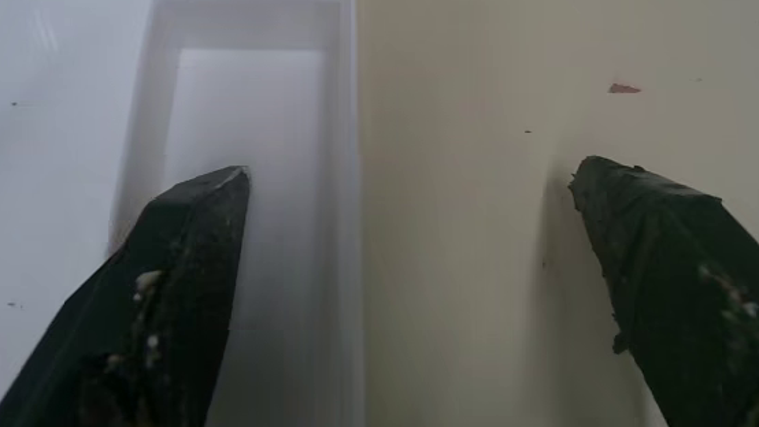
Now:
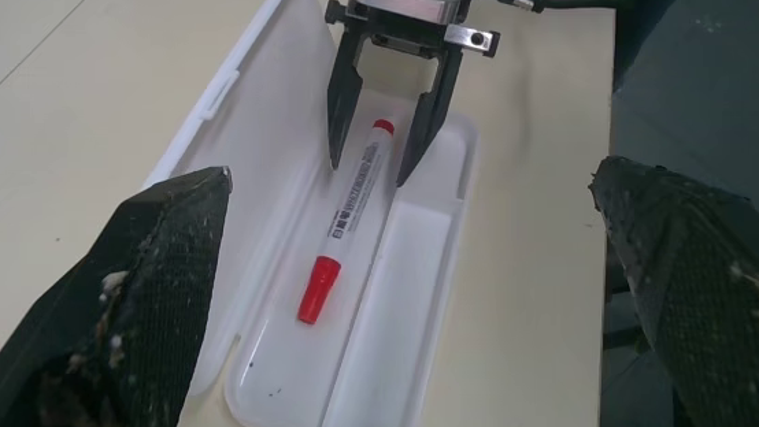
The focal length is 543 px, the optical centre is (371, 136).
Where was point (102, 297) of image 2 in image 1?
on the gripper
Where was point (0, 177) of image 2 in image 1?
out of view
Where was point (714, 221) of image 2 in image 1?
on the gripper
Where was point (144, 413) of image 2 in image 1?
on the gripper
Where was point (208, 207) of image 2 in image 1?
on the gripper
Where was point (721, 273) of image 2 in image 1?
on the gripper
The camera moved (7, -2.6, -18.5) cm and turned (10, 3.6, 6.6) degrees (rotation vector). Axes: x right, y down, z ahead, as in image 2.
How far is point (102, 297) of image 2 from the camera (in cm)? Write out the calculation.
Match in image 1: it moves with the camera, so can't triangulate
Depth by eye: about 6.1 cm
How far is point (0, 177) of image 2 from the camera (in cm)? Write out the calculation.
Match in image 1: out of view, so can't triangulate
Depth by eye: about 29.3 cm
